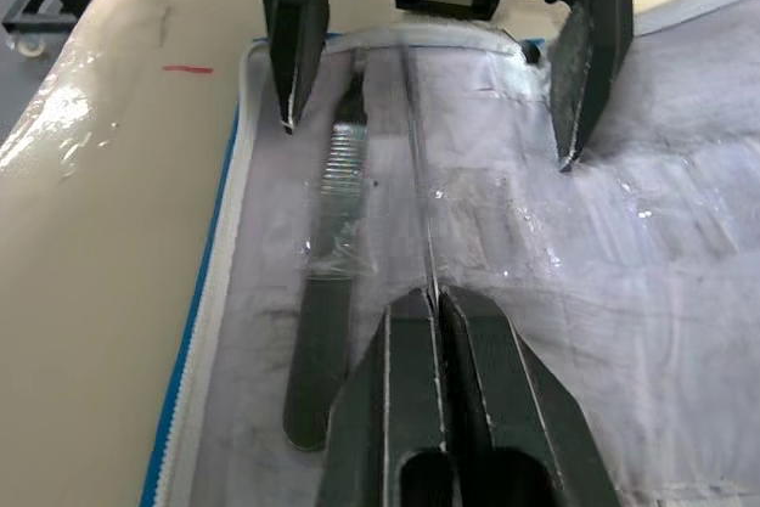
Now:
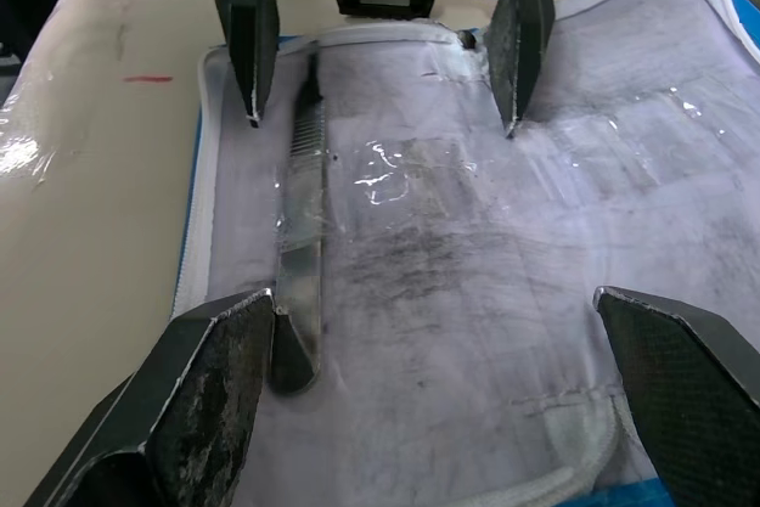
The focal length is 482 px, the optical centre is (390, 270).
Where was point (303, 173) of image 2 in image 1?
[338, 197]
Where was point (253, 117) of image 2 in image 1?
[288, 124]
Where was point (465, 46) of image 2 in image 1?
[527, 61]
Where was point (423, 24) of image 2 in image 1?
[485, 31]
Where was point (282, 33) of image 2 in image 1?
[331, 29]
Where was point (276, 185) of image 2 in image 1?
[307, 204]
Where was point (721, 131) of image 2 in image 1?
out of view
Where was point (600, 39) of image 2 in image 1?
[682, 64]
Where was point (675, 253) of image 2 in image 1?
[746, 334]
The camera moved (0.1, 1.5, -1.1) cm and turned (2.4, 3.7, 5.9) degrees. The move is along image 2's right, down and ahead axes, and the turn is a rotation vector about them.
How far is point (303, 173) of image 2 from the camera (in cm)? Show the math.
In image 1: (338, 197)
Lens distortion: small
With the camera's turn undone = (338, 197) rotated by (-2.4, -3.7, -5.9) degrees = (300, 224)
Disparity in y = 224 - 173 = 51 px
Pixels from centre = 224 - 270 = -46 px
Depth = (focal length * move down - pixels from centre * move ahead) / disparity = (482 * 1.5 - (-46) * (-1.1)) / 51 = (723 - 50.6) / 51 = 672.4 / 51 = 13.2 cm
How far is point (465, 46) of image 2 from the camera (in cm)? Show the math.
In image 1: (527, 61)
Lens distortion: small
With the camera's turn undone = (527, 61) rotated by (-2.4, -3.7, -5.9) degrees = (472, 76)
Disparity in y = 76 - 46 = 30 px
Pixels from centre = 76 - 270 = -194 px
Depth = (focal length * move down - pixels from centre * move ahead) / disparity = (482 * 1.5 - (-194) * (-1.1)) / 30 = (723 - 213.4) / 30 = 509.6 / 30 = 17.0 cm
